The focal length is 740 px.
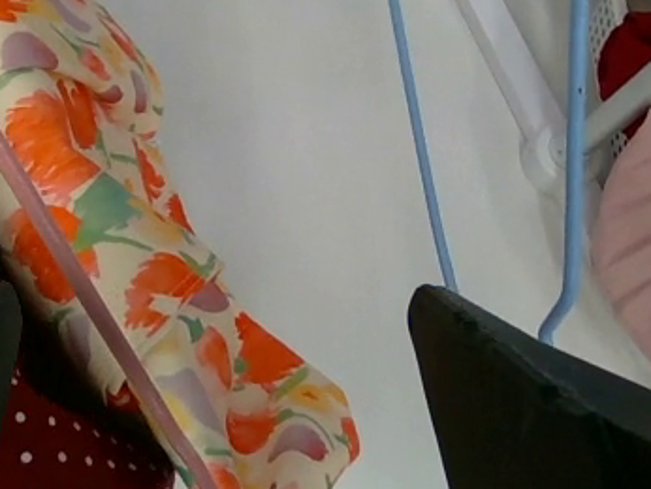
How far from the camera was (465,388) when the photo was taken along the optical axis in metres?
0.126

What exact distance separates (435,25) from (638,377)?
33.3 centimetres

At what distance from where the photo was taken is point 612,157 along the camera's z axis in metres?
0.618

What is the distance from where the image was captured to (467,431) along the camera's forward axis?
12.6cm

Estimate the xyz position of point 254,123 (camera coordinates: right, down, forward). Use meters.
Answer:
(-0.059, -0.100, 0.602)

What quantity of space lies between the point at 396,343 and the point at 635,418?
481mm

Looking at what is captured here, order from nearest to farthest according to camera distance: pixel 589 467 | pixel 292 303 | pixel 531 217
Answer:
pixel 589 467
pixel 292 303
pixel 531 217

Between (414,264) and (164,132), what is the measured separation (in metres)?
0.226

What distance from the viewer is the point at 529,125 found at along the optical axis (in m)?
0.631

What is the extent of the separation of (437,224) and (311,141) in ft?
0.397

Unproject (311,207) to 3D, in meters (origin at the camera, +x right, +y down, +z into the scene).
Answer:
(-0.012, -0.029, 0.588)

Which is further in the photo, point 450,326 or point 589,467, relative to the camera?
point 450,326

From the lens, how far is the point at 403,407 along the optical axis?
0.555 metres

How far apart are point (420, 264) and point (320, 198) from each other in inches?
3.68

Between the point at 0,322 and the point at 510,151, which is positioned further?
the point at 510,151

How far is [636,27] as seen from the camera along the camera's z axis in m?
0.549

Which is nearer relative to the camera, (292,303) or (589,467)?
(589,467)

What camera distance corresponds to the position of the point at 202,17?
0.623m

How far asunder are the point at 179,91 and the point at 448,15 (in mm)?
252

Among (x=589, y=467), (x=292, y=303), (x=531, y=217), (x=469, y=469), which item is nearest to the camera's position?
(x=589, y=467)

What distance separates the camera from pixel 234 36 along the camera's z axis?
0.623 metres

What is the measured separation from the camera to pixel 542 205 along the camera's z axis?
0.625 meters

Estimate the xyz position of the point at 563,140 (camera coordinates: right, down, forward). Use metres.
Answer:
(0.190, -0.085, 0.616)
